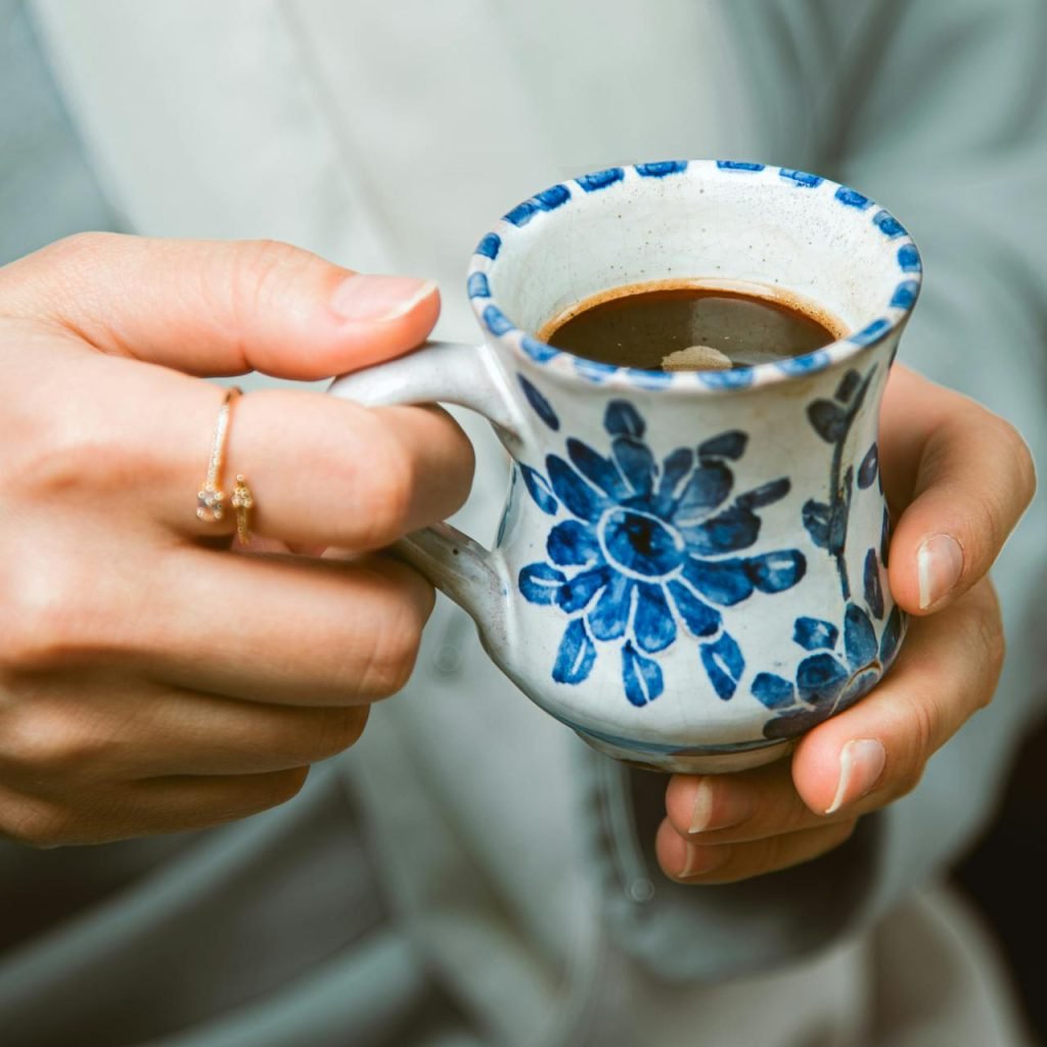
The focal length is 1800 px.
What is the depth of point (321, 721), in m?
0.284
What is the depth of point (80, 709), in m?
0.270
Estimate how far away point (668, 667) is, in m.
0.254
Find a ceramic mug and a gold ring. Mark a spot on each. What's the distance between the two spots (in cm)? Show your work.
Ceramic mug: at (680, 474), depth ≈ 24.3 cm
Gold ring: at (214, 480), depth ≈ 24.8 cm
Difference in the image plane ≈ 6.4 cm
Depth difference = 24.8 − 24.3 = 0.5 cm
Straight-line distance = √(difference in the image plane² + depth difference²) = √(6.4² + 0.5²) = 6.4 cm
